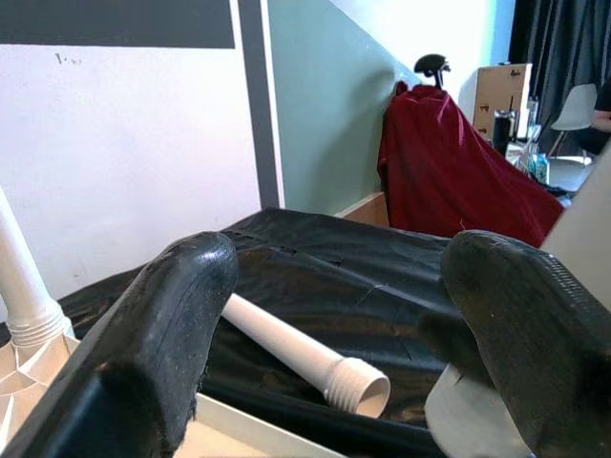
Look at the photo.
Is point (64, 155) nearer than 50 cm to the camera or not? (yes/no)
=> No
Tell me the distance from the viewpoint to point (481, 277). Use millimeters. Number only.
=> 85
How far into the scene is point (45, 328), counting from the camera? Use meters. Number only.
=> 0.427
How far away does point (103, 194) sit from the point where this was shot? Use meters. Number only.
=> 0.705
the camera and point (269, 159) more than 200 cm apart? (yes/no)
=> No
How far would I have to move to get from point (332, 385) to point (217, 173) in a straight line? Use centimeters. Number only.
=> 67.9
